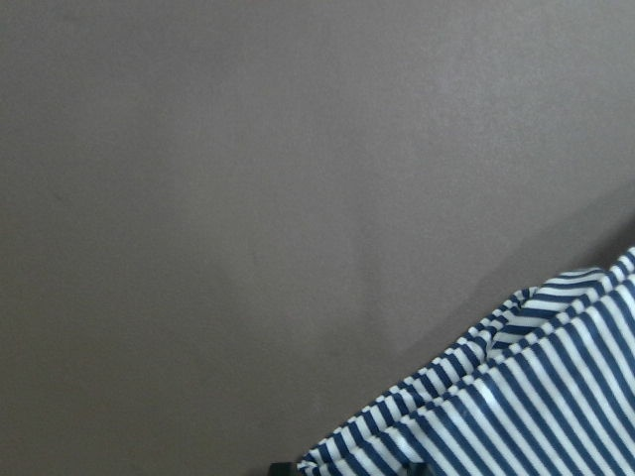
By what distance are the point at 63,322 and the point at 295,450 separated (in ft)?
0.293

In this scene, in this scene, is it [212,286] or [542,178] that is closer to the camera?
[212,286]

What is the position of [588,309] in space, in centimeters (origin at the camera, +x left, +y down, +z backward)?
(-9.1, 2.3, -15.5)

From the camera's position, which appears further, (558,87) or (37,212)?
(558,87)

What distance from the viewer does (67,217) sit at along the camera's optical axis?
15.9 cm

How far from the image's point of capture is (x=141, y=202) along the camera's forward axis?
0.163 metres

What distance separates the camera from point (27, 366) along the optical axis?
0.495ft

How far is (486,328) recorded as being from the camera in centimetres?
16.9

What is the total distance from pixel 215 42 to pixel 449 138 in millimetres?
98

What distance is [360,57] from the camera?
0.599 ft

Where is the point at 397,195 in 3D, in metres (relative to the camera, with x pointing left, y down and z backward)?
(-0.030, -0.017, -0.177)

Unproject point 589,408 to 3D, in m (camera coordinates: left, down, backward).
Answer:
(-0.091, 0.056, -0.154)

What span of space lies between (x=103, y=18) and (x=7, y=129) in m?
0.053

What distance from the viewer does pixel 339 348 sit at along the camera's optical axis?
165 millimetres

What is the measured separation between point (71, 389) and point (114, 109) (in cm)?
9.8

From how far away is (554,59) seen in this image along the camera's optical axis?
0.195m

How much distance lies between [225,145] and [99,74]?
2.04 inches

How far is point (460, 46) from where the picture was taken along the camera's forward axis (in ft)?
0.622

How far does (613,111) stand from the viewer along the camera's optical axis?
195mm

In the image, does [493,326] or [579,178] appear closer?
[493,326]

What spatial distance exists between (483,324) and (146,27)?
168mm
